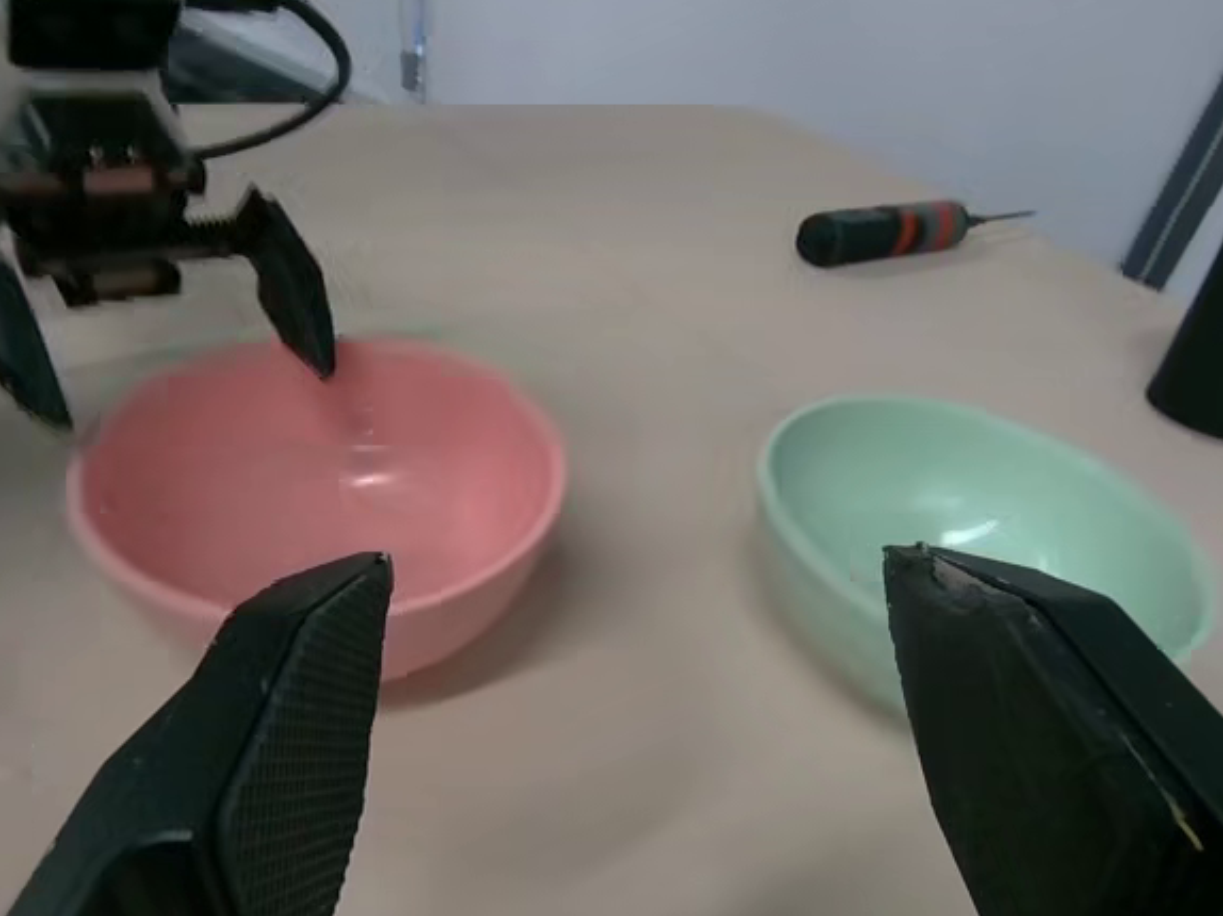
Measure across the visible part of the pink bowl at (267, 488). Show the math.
Actual size: about 12.9 cm
Edge pixels: (78, 457), (549, 535)
Apparent size = sqrt((549 - 78)^2 + (535 - 457)^2) = 477 px
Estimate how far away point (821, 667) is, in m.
0.269
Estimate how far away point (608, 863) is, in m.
0.205
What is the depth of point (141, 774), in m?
0.061
